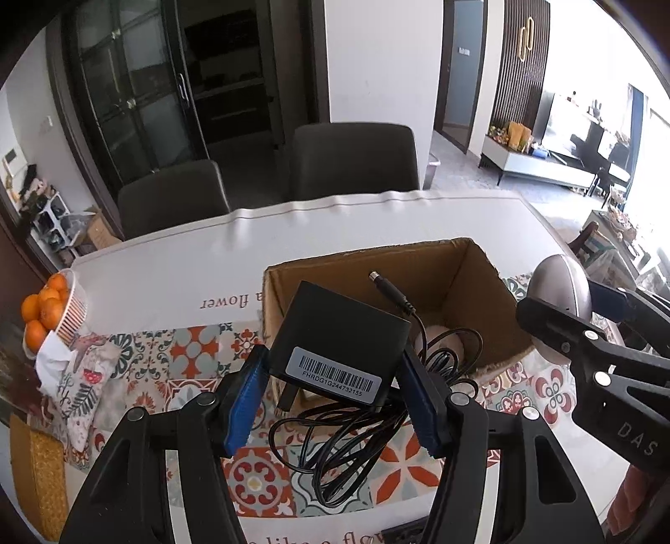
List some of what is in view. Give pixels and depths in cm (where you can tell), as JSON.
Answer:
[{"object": "floral pouch", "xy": [80, 385]}, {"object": "black power adapter", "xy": [339, 339], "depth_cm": 10.0}, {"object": "white table", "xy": [168, 268], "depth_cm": 46.7}, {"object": "open cardboard box", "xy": [473, 272], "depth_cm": 27.0}]

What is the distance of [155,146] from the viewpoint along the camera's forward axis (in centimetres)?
111.1

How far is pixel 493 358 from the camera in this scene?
247 millimetres

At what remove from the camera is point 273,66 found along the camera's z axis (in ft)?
3.35

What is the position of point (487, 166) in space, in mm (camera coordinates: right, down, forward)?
(1625, -1238, 2127)

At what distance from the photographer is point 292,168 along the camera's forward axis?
27.15 inches

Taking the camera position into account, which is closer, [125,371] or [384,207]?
[125,371]

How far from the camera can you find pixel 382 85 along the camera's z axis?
99.8cm

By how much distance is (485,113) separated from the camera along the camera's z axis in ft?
6.02

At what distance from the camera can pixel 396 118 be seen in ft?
3.82

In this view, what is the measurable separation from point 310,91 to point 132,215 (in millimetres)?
1061

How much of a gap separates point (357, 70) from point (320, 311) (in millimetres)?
1338

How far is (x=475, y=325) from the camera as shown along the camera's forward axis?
28.2 centimetres

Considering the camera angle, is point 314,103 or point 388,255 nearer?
point 388,255

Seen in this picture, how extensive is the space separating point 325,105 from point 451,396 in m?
1.36

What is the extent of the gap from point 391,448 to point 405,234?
1.265 feet

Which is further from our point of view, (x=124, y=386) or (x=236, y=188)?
(x=236, y=188)

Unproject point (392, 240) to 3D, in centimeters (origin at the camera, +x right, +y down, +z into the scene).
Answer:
(11.8, -8.5, 48.5)
